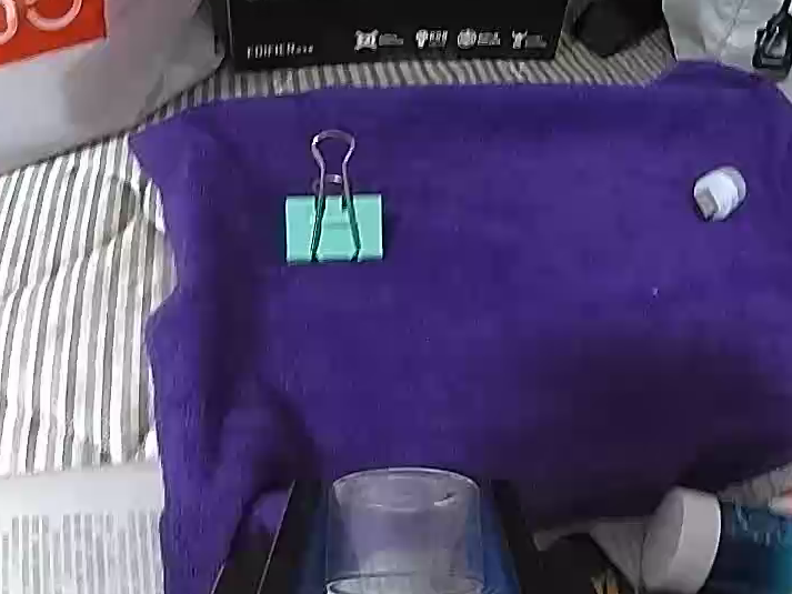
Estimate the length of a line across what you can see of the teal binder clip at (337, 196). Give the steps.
Actual span: about 4.0 cm
Endpoints: (286, 198), (380, 195)
Apparent span = sqrt((380 - 286)^2 + (198 - 195)^2) = 94 px
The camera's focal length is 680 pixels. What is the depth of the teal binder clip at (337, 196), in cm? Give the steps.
Depth = focal length * actual span / apparent span = 680 * 4.0 / 94 = 28.9 cm
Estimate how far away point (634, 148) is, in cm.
35.3
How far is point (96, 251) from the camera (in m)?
0.298
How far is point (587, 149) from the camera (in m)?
0.349
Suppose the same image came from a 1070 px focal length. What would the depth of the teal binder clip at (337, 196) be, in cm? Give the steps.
Depth = focal length * actual span / apparent span = 1070 * 4.0 / 94 = 45.5 cm
